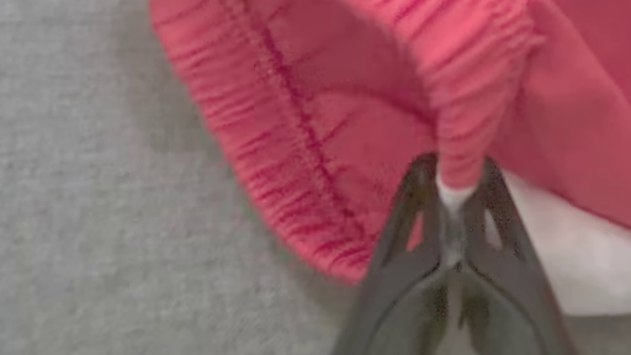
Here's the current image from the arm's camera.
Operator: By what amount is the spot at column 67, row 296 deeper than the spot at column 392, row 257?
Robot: 4.5 centimetres
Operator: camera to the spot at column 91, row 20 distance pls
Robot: 16.1 centimetres
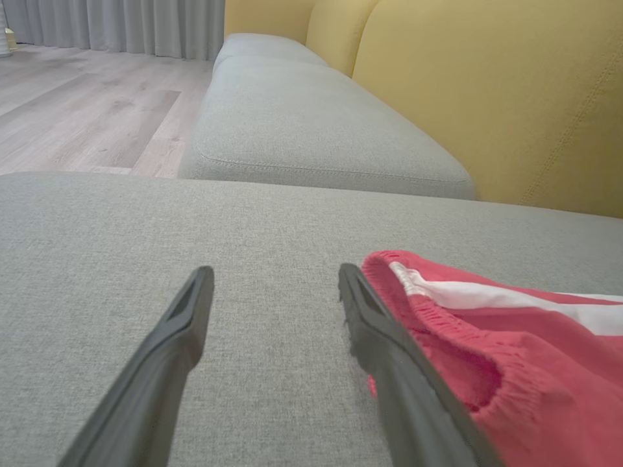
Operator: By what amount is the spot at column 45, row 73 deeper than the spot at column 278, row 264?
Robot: 173.3 centimetres
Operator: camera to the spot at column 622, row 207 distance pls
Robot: 63.7 centimetres
